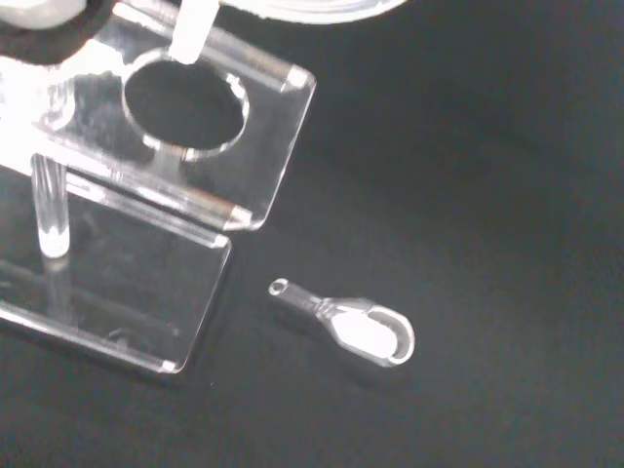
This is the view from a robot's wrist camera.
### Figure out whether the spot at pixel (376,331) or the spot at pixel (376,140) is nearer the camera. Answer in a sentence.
In this photo, of the spot at pixel (376,140) and the spot at pixel (376,331), the one closer to the camera is the spot at pixel (376,331).

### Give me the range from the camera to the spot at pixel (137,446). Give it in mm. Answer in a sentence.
The spot at pixel (137,446) has a depth from the camera of 341 millimeters.

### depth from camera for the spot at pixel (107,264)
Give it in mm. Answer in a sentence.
The estimated depth of the spot at pixel (107,264) from the camera is 376 millimeters.

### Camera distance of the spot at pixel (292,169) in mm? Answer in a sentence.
The distance between the lens and the spot at pixel (292,169) is 455 millimeters.

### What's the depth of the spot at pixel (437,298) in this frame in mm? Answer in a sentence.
From where the picture was taken, the spot at pixel (437,298) is about 450 millimeters away.

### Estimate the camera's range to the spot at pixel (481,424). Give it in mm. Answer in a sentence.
The distance between the lens and the spot at pixel (481,424) is 419 millimeters.

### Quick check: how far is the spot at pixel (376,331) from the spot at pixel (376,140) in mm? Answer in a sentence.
The 3D distance between the spot at pixel (376,331) and the spot at pixel (376,140) comes to 167 millimeters.

